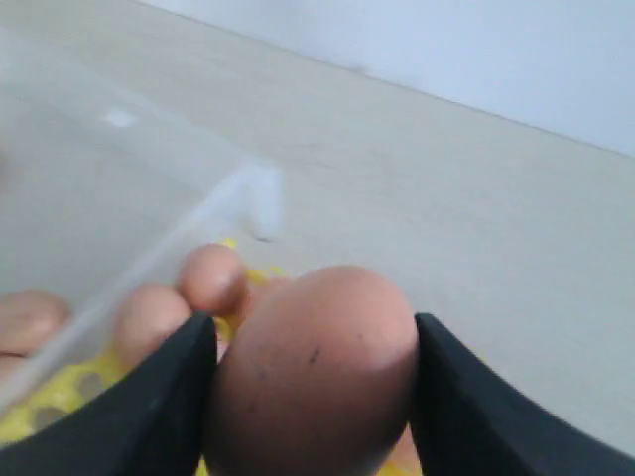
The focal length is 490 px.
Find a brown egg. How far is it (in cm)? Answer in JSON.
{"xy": [314, 382], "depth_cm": 8.5}
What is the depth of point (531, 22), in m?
0.398
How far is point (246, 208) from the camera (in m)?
0.365
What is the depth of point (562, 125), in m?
0.454
